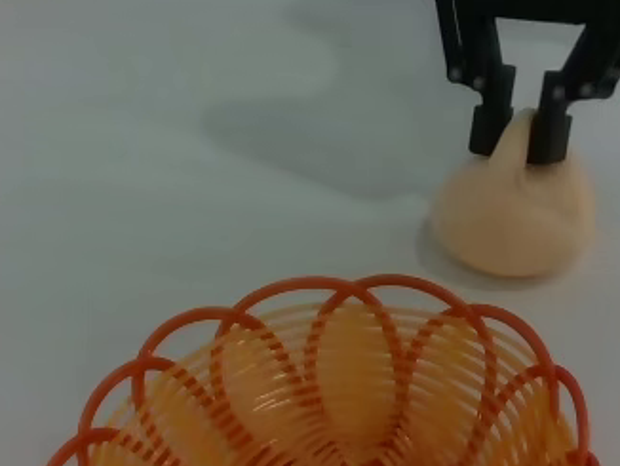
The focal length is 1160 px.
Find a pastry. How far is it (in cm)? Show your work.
Pixel: (516, 219)
Edges: (463, 264), (577, 158)
Span in pixels = sqrt((577 - 463)^2 + (264 - 158)^2) = 156 px
Real span: about 5.7 cm
Distance = focal length * real span / span in pixels = 1160 * 5.7 / 156 = 42.4 cm
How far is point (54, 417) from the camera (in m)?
0.38
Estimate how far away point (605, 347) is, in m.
0.40
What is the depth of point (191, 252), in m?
0.45
